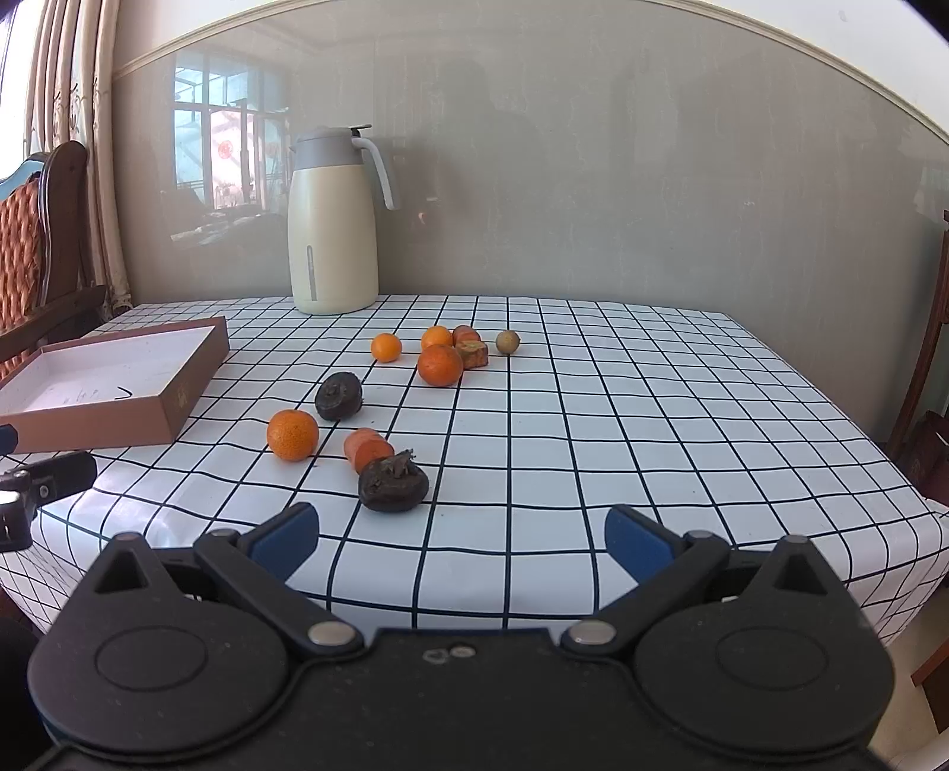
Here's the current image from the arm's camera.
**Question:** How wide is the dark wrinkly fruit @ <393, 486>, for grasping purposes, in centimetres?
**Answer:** The real width of the dark wrinkly fruit @ <393, 486> is roughly 4.4 centimetres.

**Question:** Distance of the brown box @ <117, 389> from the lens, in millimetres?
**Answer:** From the lens, the brown box @ <117, 389> is about 408 millimetres away.

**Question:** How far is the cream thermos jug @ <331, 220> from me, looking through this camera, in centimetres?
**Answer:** The estimated depth of the cream thermos jug @ <331, 220> from the camera is 55.4 centimetres.

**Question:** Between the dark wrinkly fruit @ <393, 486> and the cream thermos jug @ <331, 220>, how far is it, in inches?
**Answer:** Going straight from the cream thermos jug @ <331, 220> to the dark wrinkly fruit @ <393, 486> covers 17.4 inches.

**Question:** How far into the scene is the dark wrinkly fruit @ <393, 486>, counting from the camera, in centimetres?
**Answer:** Looking through the camera, the dark wrinkly fruit @ <393, 486> is about 26.3 centimetres away.

